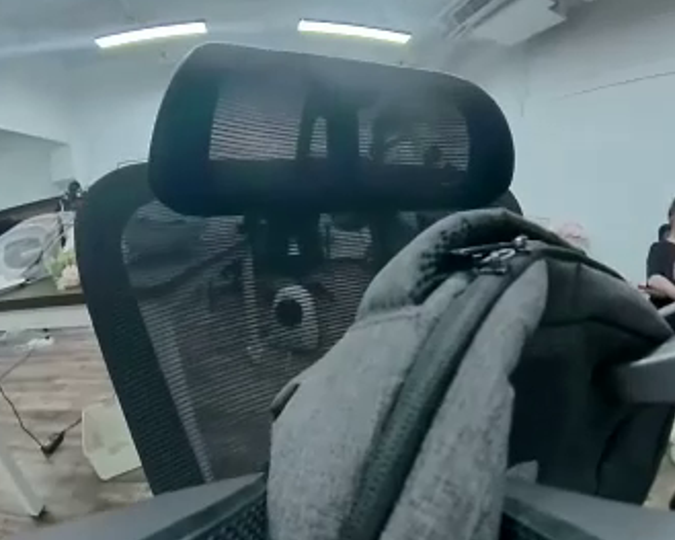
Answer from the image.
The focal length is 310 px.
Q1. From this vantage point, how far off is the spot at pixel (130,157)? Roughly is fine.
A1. 427 cm

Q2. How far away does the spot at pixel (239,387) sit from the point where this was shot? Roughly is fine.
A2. 26 cm

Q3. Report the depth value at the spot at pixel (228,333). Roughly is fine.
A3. 26 cm

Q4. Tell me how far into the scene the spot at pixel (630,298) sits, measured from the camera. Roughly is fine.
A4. 12 cm

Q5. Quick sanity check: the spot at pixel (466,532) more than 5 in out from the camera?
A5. no

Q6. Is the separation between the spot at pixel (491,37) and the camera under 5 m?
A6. yes

